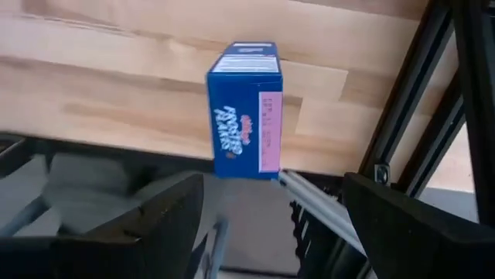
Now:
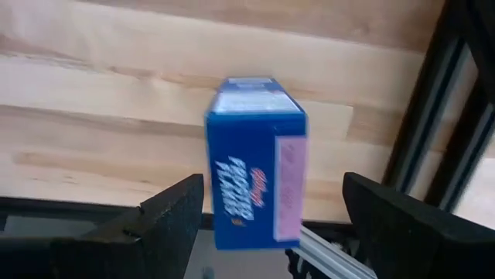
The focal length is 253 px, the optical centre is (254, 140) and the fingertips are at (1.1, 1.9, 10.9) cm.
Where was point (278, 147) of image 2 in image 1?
[260, 99]
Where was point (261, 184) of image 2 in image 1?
[248, 126]
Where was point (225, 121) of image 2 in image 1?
[220, 77]
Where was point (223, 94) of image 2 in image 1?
[224, 56]
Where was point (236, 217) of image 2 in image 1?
[229, 151]
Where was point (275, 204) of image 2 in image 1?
[259, 143]
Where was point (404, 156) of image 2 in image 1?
[391, 118]
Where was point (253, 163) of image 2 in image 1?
[242, 111]
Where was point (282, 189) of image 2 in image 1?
[263, 131]
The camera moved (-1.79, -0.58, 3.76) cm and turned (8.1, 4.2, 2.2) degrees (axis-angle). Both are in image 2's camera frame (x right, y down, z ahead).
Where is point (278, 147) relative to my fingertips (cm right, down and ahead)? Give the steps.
Match in image 1: (260, 99)
Lens distortion: small
Without the rotation = (260, 99) rotated by (-8.1, -4.2, -2.2) degrees = (241, 135)
Shift in x = 241 - 278 = -37 px
Pixels from centre = 241 - 254 = -13 px
Depth = (focal length * move right - pixels from centre * move ahead) / shift = (253 * (-1.79) - (-13) * 3.76) / (-37) = (-452.87 - (-48.88)) / (-37) = -403.99 / (-37) = 10.9 cm
Right of the camera = (x - centre x) * depth / focal length = (278 - 254) * 10.9 / 253 = 1.0 cm
Down from the camera = (y - centre y) * depth / focal length = (147 - 140) * 10.9 / 253 = 0.3 cm
From the fingertips = (right, down, depth) - fingertips = (1.0, 0.3, 10.9) - (1.1, 1.9, 10.9) = (-0.1, -1.6, 0.0) cm
Between the fingers? maybe
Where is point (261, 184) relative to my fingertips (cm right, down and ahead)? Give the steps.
Match in image 1: (248, 126)
Lens distortion: small
Without the rotation = (248, 126) rotated by (-8.1, -4.2, -2.2) degrees = (229, 162)
Shift in x = 229 - 261 = -32 px
Pixels from centre = 229 - 254 = -25 px
Depth = (focal length * move right - pixels from centre * move ahead) / shift = (253 * (-1.79) - (-25) * 3.76) / (-32) = (-452.87 - (-94)) / (-32) = -358.87 / (-32) = 11.2 cm
Right of the camera = (x - centre x) * depth / focal length = (261 - 254) * 11.2 / 253 = 0.3 cm
Down from the camera = (y - centre y) * depth / focal length = (184 - 140) * 11.2 / 253 = 1.9 cm
From the fingertips = (right, down, depth) - fingertips = (0.3, 1.9, 11.2) - (1.1, 1.9, 10.9) = (-0.8, 0.0, 0.3) cm
Between the fingers? yes
